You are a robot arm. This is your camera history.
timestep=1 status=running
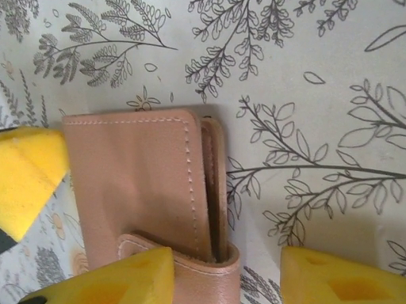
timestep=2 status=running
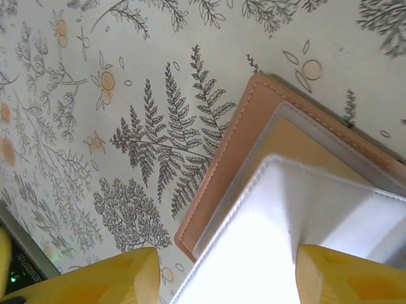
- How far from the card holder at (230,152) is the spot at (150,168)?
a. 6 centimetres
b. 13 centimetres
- a
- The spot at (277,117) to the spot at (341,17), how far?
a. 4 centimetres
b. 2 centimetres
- a
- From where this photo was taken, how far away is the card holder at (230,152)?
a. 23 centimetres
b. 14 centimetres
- b
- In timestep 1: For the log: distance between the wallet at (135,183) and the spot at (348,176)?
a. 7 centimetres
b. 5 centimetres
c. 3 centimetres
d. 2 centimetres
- a
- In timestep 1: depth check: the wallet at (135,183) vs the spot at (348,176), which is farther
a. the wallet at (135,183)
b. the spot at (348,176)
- a
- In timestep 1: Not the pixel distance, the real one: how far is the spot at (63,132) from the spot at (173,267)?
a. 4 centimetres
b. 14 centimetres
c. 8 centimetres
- c
